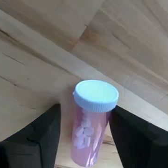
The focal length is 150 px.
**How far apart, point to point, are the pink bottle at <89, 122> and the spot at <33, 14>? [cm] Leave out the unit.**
7

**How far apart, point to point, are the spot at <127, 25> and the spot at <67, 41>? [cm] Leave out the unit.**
4

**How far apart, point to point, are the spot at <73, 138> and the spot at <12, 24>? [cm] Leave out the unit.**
8

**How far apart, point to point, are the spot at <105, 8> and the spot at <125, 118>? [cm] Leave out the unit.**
6

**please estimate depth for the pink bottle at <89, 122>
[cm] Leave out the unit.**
9

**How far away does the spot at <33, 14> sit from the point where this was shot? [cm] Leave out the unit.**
7

